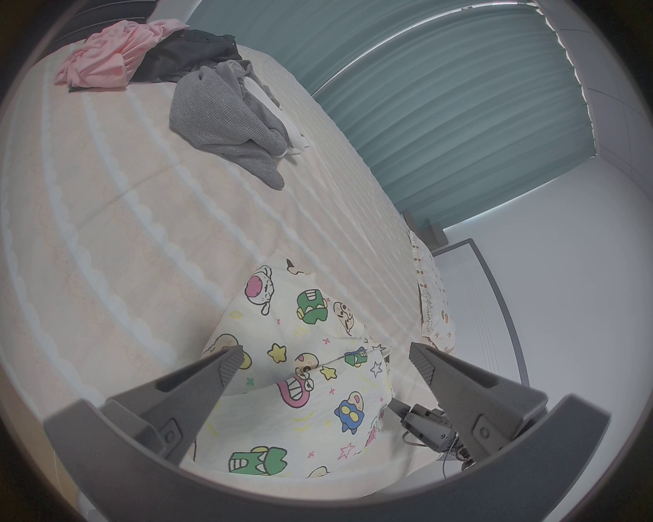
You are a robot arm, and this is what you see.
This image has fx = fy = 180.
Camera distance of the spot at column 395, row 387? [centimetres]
Its depth is about 36.3 cm.
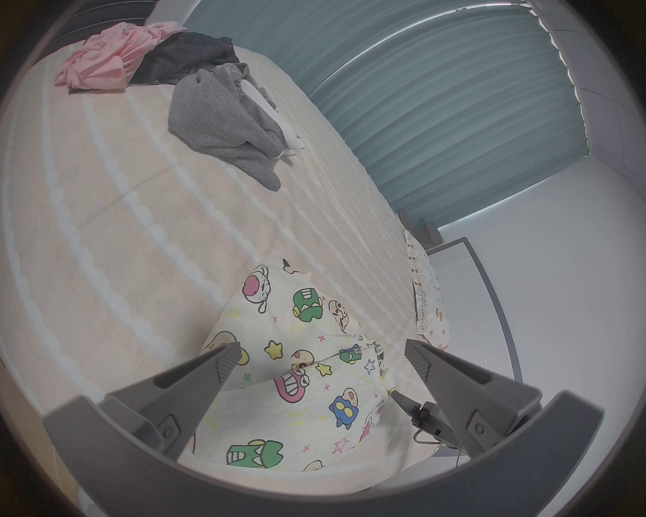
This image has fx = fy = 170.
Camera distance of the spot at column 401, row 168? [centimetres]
Its depth is about 128.4 cm.
